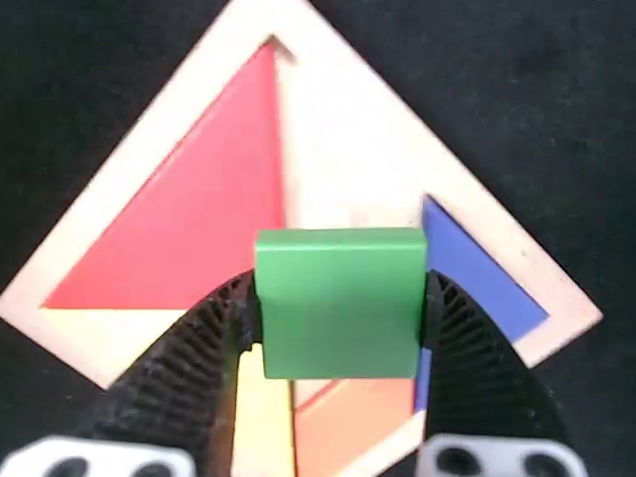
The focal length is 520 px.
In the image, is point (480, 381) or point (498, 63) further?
point (498, 63)

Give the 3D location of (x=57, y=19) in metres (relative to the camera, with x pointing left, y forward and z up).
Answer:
(0.062, 0.123, 0.052)

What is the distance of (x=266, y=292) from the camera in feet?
0.40

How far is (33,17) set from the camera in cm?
12.3

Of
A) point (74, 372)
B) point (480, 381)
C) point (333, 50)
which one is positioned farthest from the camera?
point (74, 372)

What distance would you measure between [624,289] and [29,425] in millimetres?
191

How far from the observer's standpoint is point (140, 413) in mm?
87

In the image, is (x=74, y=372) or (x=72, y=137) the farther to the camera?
(x=74, y=372)

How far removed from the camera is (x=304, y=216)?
139mm

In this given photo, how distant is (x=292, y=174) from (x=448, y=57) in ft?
0.16

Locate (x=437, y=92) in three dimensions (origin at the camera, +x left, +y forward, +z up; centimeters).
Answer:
(-3.0, 12.7, 3.6)

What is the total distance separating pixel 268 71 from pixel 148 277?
0.215ft

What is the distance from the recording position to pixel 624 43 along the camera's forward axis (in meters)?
0.12

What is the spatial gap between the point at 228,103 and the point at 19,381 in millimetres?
115

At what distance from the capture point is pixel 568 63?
0.405 ft

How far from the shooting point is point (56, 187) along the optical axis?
0.14m

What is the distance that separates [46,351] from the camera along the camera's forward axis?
0.16 m

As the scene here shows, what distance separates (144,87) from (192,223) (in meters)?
0.04

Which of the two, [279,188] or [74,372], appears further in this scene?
[74,372]

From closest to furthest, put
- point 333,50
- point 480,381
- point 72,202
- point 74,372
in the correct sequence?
point 480,381 → point 333,50 → point 72,202 → point 74,372

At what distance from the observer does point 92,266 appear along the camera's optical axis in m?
0.14

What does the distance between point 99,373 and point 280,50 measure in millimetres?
110

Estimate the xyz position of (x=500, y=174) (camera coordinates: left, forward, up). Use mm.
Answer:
(-48, 136, 17)
